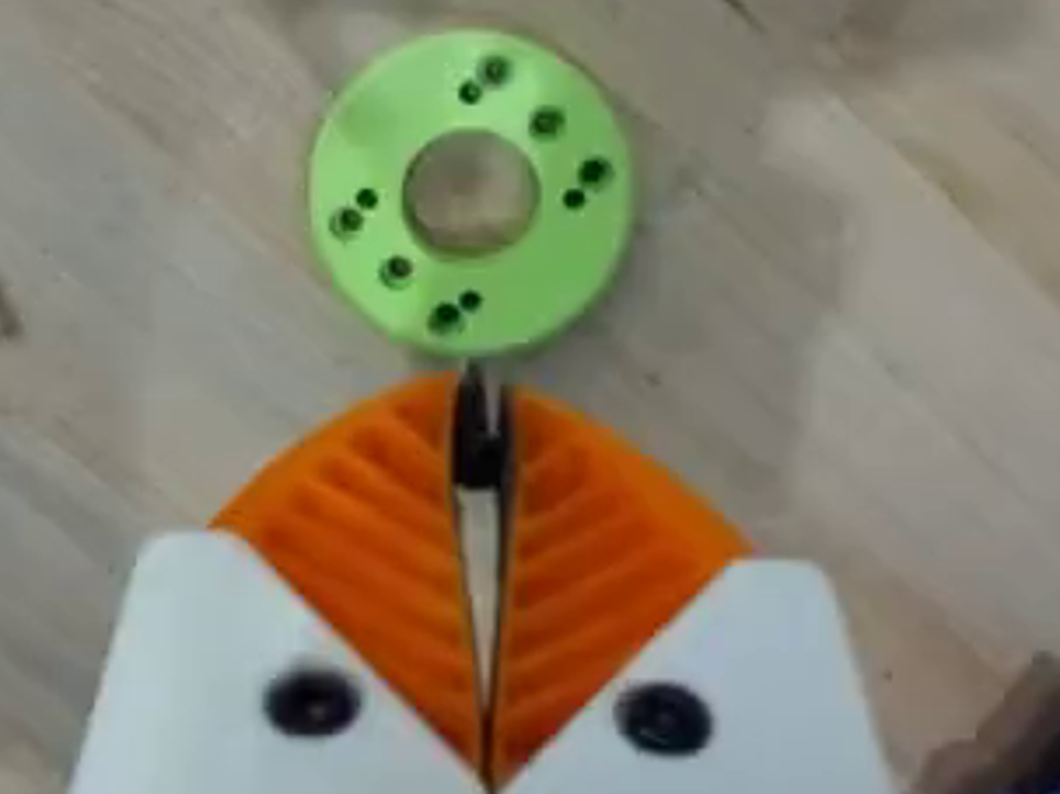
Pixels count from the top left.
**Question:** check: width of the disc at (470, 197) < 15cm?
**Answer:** Yes

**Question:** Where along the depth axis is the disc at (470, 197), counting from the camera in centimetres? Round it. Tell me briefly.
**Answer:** 36cm from the camera.

